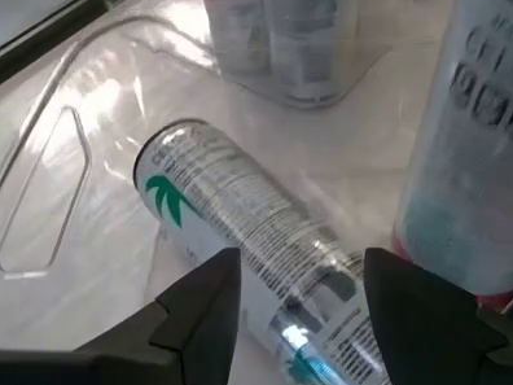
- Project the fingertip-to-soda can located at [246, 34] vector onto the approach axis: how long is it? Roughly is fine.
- 8 inches
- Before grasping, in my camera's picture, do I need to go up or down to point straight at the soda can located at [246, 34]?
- up
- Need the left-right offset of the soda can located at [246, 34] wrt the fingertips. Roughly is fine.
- left 1 inch
